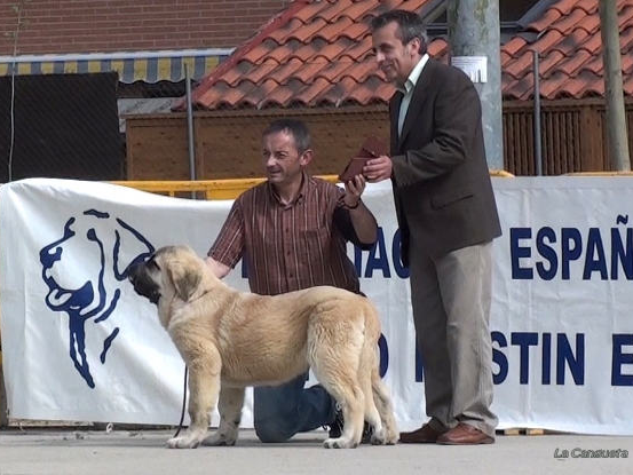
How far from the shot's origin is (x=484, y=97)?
687 inches

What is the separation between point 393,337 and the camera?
54.9 feet

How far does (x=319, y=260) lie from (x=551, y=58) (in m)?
14.0

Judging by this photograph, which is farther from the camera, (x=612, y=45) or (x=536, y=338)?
(x=612, y=45)

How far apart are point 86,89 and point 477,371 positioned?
14616 mm

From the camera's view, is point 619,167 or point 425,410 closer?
point 425,410

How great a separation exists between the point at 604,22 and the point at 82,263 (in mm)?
5954

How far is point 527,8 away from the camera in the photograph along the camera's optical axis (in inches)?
1264

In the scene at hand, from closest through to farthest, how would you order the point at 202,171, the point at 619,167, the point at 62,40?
the point at 619,167 < the point at 202,171 < the point at 62,40

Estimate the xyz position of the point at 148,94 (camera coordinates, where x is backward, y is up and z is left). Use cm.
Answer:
(-3213, 151, 178)

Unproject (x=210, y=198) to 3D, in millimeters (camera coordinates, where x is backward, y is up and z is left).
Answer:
(-17483, 224, 612)

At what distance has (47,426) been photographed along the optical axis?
59.1 ft

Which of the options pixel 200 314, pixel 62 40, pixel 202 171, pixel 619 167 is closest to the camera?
pixel 200 314

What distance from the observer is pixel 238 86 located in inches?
1155

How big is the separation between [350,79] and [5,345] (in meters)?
11.9

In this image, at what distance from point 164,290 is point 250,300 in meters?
0.41

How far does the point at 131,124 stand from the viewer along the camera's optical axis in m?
27.5

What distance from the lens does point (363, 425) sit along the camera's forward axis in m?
14.2

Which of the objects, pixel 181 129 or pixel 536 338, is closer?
pixel 536 338

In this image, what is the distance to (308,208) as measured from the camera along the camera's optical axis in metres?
14.7

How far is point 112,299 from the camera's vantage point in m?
17.2

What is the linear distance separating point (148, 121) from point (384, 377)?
1064cm

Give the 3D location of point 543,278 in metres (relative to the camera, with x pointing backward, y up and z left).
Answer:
(-16.37, -0.22, -1.22)
